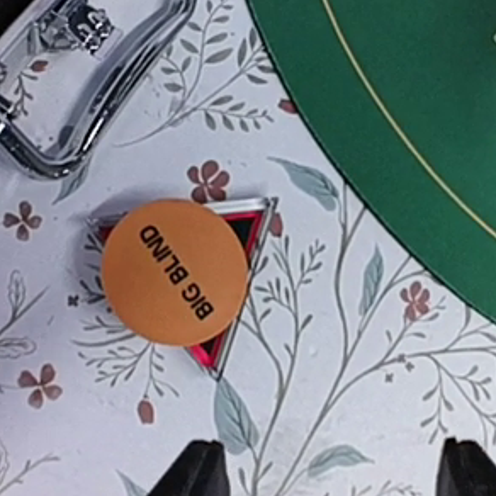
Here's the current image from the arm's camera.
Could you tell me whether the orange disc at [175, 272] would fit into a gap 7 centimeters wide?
yes
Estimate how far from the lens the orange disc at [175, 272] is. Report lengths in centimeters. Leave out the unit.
17.9
